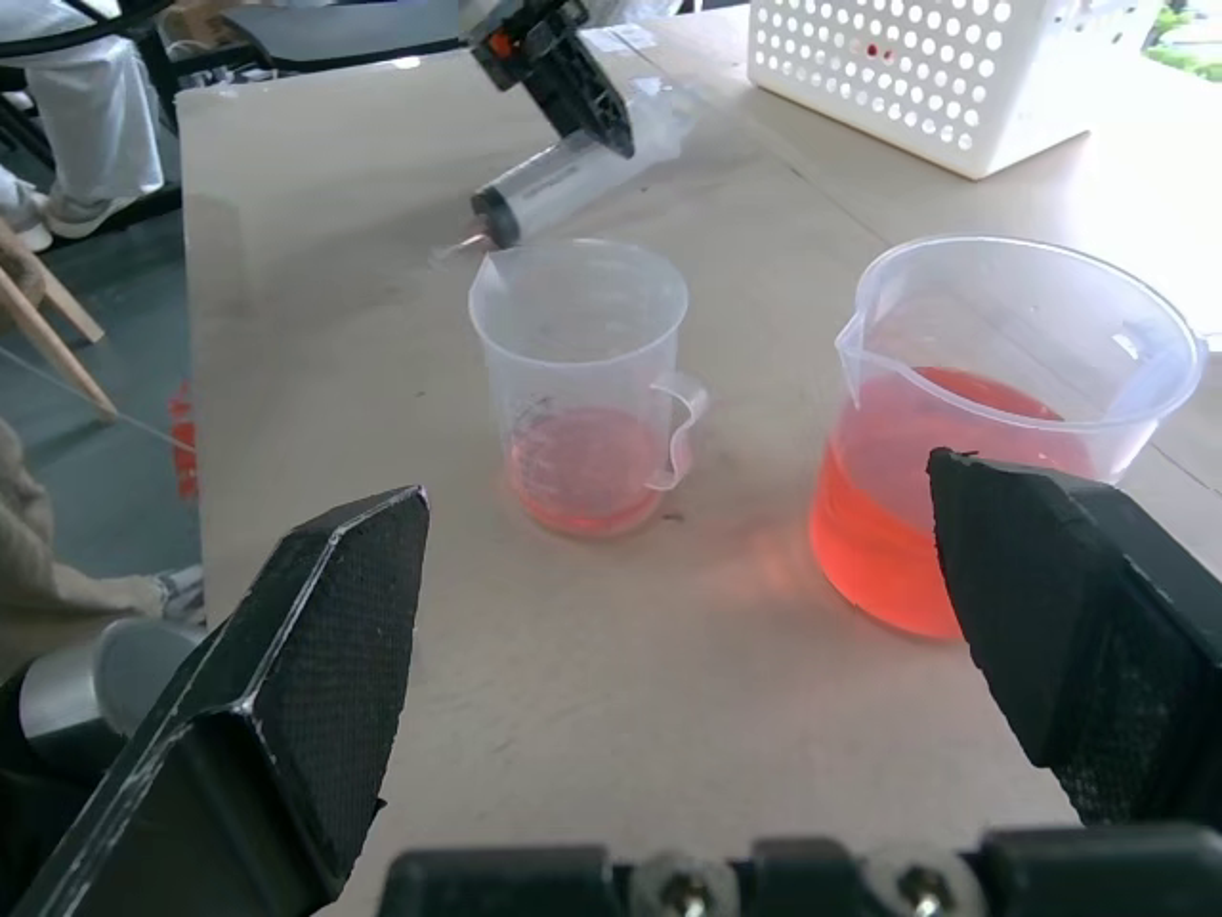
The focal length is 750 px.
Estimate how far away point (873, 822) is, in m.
0.209
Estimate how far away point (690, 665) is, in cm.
24.5
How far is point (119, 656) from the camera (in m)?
0.371
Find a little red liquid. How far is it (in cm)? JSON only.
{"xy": [583, 463], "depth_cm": 25.9}
